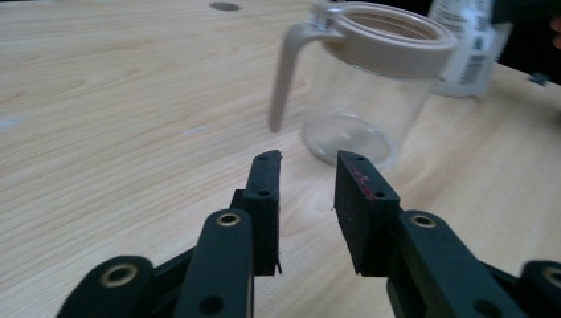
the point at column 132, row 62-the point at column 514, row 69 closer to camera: the point at column 132, row 62
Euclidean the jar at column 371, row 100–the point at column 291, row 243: 9.6 cm
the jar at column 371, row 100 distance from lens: 17.3 cm
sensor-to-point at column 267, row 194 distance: 7.9 cm
